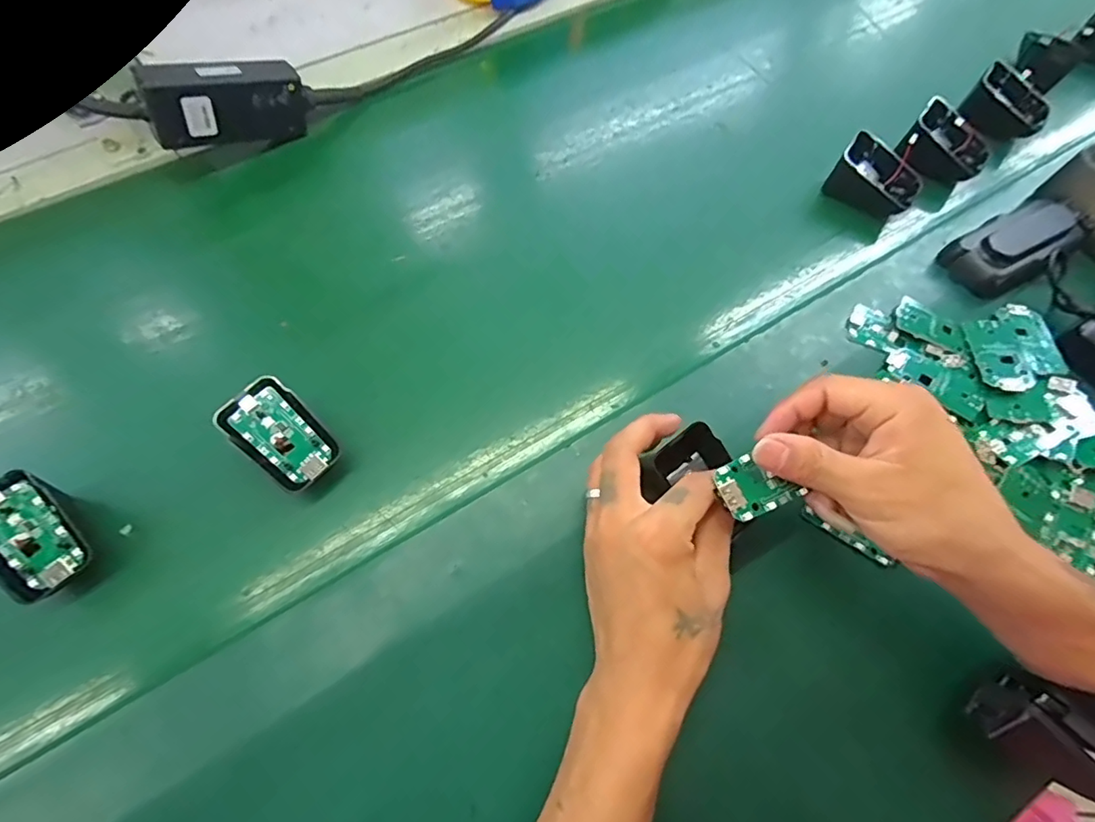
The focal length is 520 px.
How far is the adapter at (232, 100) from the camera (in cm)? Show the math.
Opposite edges: (144, 108), (310, 101)
Actual size ~ 13.4 cm
Apparent size = sqrt((310 - 144)**2 + (108 - 101)**2) = 166 px
Depth = focal length * actual size / apparent size = 520 * 13.4 / 166 = 42.0 cm
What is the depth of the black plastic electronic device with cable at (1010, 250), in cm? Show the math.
Opposite edges: (954, 281), (1077, 212)
Actual size ~ 10.8 cm
Apparent size = sqrt((1077 - 954)**2 + (281 - 212)**2) = 141 px
Depth = focal length * actual size / apparent size = 520 * 10.8 / 141 = 39.8 cm
